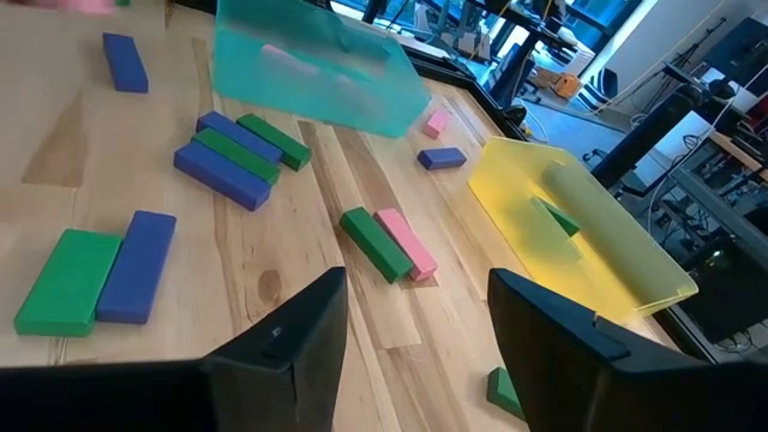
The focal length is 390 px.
Q: Would the blue-purple block located at column 211, row 120 need a longer hook than the blue block located at column 126, row 299 to pull it in to the camera?
A: yes B: no
A: A: yes
Q: If an editor dragged the two together until they overlapped, respecting occlusion by depth, which of the green block located at column 57, row 310 or the blue-purple block located at column 211, row 120 would get covered?
A: the blue-purple block B: the green block
A: A: the blue-purple block
Q: To set a sponge in the same half of the image as the green block located at column 57, row 310, should the robot put it in the right or left half?
A: right B: left
A: B: left
Q: Which thirds line would the blue-purple block located at column 211, row 120 have to cross the centre of the frame to reach: right or left?
A: right B: left
A: A: right
Q: Is the gripper's right side, from the camera's view, the side facing the green block located at column 57, row 310?
A: yes B: no
A: B: no
Q: Which half of the photo would a careless crop have to discard to lose the blue-purple block located at column 211, row 120, right or left?
A: left B: right
A: A: left
